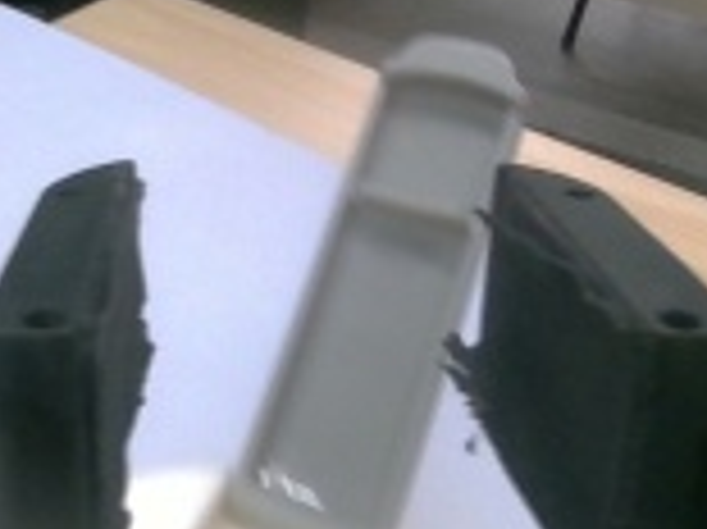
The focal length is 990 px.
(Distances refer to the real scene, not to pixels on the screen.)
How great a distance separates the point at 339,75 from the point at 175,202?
152 mm

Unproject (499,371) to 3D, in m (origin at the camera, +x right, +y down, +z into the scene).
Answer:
(0.014, 0.011, 0.105)

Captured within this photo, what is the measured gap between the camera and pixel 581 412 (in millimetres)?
88

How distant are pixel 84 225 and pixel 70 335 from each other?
0.02 metres

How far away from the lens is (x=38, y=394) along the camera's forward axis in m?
0.07

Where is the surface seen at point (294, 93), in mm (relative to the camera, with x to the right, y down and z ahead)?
(-30, -85, 485)

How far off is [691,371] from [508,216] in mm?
29

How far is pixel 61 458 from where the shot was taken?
77 millimetres

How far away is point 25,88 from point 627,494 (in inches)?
16.18

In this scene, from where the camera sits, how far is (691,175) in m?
1.61

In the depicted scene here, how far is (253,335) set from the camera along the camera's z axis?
33.1 centimetres

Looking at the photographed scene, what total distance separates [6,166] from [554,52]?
63.83 inches

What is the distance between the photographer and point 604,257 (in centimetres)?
8.8

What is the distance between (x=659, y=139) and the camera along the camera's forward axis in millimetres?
1690

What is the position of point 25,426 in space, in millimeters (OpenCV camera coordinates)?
(-26, 13, 76)

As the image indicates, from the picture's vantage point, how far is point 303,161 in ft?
1.33

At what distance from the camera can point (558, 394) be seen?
91 mm

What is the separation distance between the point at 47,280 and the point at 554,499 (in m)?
0.05
